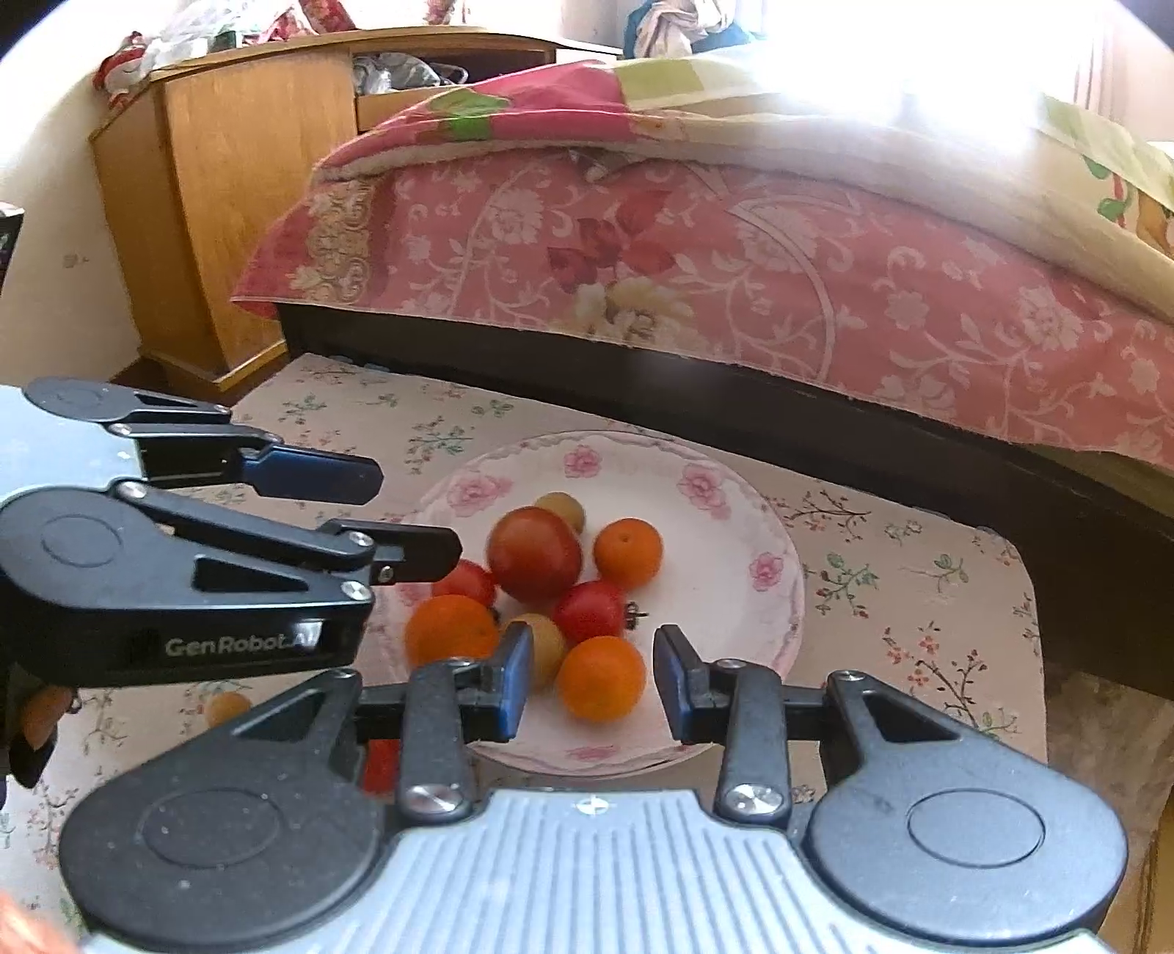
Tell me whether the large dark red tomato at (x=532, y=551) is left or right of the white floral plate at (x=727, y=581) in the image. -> left
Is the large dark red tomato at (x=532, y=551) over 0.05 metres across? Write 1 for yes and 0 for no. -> 0
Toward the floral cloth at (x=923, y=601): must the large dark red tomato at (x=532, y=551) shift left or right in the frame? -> right
